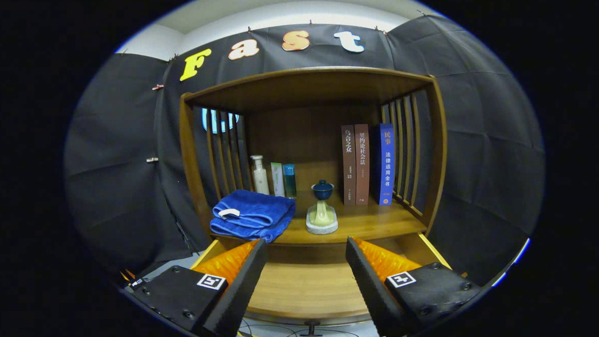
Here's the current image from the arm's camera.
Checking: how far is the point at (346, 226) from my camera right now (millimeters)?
362
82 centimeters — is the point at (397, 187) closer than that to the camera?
Yes.
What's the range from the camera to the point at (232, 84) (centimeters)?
28.4
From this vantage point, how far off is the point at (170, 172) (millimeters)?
1055
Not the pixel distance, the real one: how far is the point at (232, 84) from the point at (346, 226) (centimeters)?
44.6
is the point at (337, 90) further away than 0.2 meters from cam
Yes.
